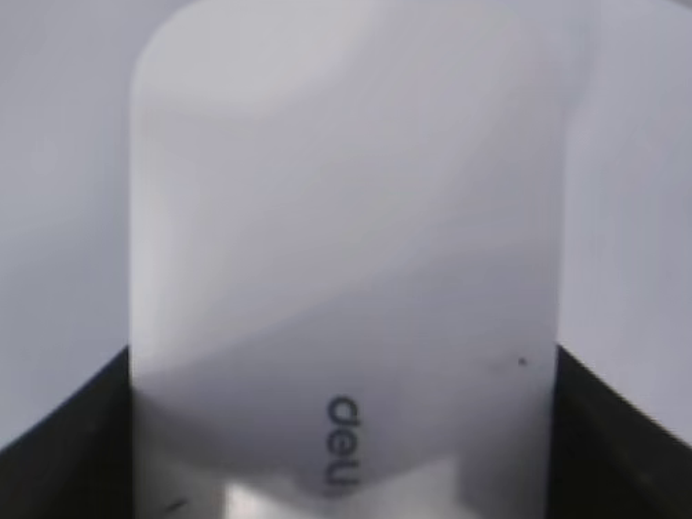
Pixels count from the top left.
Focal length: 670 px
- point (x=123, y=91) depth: 0.26 m
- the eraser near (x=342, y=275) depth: 0.09 m
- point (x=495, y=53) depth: 0.09 m
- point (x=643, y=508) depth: 0.07 m
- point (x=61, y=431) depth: 0.09 m
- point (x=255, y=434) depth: 0.10 m
